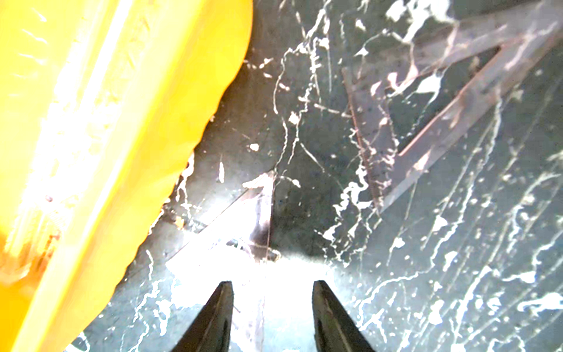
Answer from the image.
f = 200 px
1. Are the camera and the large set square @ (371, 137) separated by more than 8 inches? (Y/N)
N
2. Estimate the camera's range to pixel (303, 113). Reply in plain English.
Seen from the camera, pixel (303, 113) lies at a depth of 4.0 inches.
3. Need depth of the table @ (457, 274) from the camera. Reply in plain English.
From the viewpoint of this photo, the table @ (457, 274) is 4.3 inches away.
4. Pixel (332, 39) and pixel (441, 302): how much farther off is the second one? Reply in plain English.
Measured from the camera, pixel (441, 302) sits behind pixel (332, 39) by 0.8 inches.
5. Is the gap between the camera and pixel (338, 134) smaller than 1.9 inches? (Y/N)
N
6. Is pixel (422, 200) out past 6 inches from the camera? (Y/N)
N
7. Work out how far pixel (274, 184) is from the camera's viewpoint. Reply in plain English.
The range from the camera to pixel (274, 184) is 4.3 inches.
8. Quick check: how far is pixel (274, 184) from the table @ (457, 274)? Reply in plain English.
Between pixel (274, 184) and the table @ (457, 274), the distance is 4.4 inches.
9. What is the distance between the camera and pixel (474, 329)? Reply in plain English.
The distance from the camera to pixel (474, 329) comes out to 4.5 inches.
